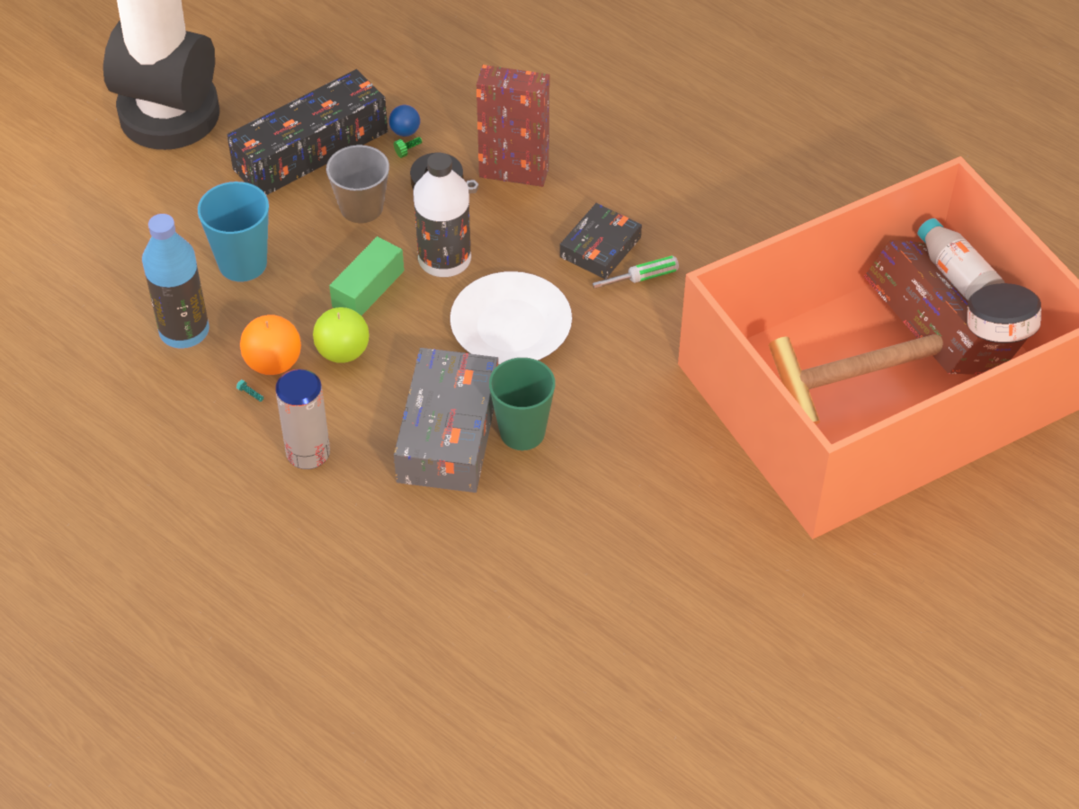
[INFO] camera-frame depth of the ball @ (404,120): 2.7m
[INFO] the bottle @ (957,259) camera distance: 2.5m
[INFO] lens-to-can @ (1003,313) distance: 2.4m
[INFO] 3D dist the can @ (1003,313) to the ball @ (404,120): 0.9m
